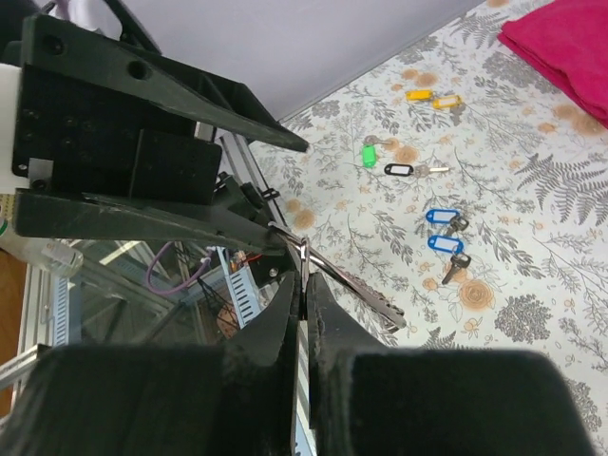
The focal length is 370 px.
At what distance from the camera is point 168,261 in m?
0.69

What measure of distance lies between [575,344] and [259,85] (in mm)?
696

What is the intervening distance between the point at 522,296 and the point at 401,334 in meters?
0.15

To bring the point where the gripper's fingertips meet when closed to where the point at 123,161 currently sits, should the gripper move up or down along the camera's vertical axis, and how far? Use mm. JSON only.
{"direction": "up", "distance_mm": 54}

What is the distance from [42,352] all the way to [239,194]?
0.51 metres

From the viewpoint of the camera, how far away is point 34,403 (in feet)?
0.10

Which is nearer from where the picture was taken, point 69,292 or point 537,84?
point 537,84

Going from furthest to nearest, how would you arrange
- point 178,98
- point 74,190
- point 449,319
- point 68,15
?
point 449,319 → point 68,15 → point 74,190 → point 178,98

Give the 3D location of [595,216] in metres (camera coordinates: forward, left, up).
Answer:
(0.469, -0.367, 0.021)

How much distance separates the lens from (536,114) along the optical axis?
0.57 m

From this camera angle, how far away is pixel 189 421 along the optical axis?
3.0 cm

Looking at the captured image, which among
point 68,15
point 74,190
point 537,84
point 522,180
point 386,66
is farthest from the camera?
point 386,66

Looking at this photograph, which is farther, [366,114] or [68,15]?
[366,114]

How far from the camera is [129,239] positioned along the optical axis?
17.9 centimetres

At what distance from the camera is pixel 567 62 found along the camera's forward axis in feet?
1.86

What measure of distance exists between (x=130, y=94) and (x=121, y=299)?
633mm

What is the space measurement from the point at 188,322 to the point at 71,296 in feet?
1.01

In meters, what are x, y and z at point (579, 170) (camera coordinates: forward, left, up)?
(0.506, -0.374, 0.085)

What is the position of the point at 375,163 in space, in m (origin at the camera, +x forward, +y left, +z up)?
(0.638, -0.117, 0.117)

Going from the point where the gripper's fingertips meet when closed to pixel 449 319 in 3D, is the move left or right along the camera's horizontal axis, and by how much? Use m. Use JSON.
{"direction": "right", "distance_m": 0.182}

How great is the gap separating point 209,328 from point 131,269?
0.24m

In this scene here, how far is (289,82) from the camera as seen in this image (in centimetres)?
79.9

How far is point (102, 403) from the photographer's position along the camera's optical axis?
0.03m

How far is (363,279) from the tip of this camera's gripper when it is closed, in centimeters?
40.3

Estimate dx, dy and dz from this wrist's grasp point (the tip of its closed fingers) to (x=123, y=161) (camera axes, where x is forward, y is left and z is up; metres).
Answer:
(0.038, 0.093, 0.055)

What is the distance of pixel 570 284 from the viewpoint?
44.1cm

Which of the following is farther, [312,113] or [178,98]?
[312,113]
